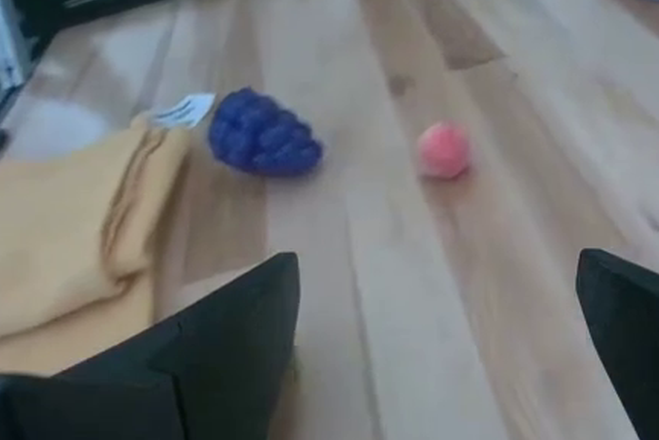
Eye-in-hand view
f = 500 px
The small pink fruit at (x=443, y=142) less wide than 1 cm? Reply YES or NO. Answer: NO
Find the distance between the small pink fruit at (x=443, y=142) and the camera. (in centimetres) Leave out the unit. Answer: 25.4
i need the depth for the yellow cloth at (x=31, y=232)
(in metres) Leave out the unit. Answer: 0.272
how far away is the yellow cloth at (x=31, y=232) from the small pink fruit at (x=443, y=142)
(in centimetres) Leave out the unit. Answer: 23.2
